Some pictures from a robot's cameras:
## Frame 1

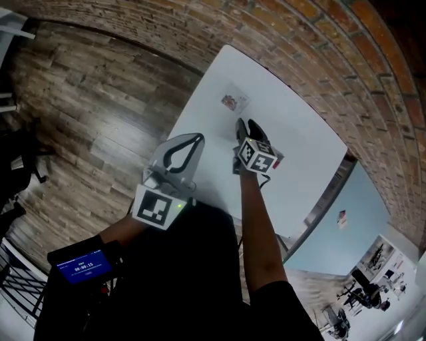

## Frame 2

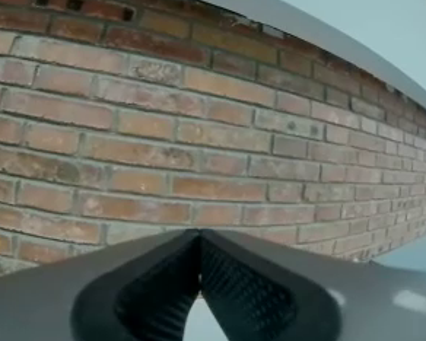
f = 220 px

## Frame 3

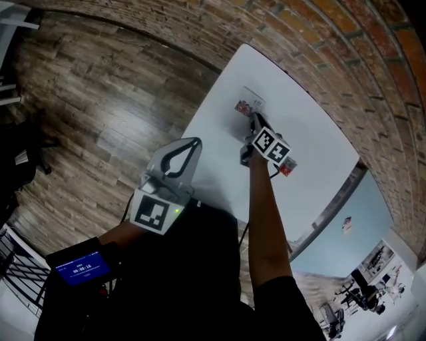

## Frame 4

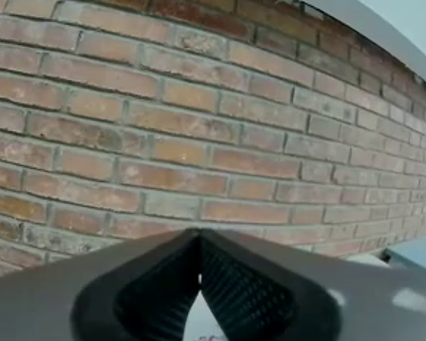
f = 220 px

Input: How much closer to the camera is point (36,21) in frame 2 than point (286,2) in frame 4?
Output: 4.9 in
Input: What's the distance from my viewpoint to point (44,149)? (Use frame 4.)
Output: ~13.7 in
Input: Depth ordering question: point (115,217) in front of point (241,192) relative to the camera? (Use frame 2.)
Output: yes
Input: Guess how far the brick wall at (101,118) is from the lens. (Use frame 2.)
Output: ~14.9 in
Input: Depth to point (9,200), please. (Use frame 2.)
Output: ~13.2 in
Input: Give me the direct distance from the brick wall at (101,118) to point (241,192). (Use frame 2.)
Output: ~13.3 in
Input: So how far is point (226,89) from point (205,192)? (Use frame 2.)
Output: ~9.1 in
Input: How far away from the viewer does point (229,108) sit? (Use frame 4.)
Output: ~17.3 in
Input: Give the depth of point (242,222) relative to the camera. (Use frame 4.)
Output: ~20.0 in
